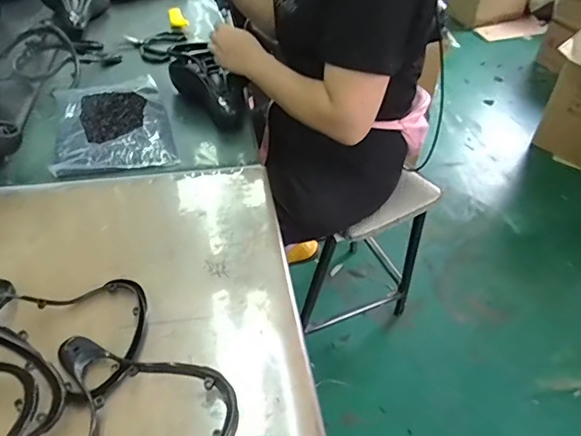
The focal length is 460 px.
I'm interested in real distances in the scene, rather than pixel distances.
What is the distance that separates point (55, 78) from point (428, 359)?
1.23m

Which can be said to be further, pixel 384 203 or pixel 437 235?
pixel 437 235

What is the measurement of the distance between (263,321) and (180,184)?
1.045 feet

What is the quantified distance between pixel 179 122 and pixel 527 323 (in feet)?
4.05

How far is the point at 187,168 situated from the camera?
0.83 meters

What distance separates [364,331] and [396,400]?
222mm

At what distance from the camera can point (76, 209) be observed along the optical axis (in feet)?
2.44

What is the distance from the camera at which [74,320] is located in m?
0.60

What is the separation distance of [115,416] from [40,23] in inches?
45.01

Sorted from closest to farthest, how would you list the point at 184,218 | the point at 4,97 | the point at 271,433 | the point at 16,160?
the point at 271,433
the point at 184,218
the point at 16,160
the point at 4,97

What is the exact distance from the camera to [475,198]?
6.421 feet

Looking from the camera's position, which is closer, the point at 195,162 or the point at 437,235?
the point at 195,162

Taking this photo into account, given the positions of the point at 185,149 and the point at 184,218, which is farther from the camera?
the point at 185,149

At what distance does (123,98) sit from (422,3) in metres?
0.59

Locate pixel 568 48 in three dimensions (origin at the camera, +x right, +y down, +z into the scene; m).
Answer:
(1.101, -0.675, 1.974)

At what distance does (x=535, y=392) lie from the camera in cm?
132.3

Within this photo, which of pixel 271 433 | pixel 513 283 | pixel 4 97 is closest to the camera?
pixel 271 433

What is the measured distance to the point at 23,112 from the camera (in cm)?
95.6

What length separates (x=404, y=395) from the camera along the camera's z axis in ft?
4.28

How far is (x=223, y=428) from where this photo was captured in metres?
0.49

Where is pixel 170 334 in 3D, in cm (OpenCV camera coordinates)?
(-15.9, 15.4, 59.1)

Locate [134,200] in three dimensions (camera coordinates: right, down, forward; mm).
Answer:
(-263, -29, 758)

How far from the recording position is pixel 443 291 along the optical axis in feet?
5.09
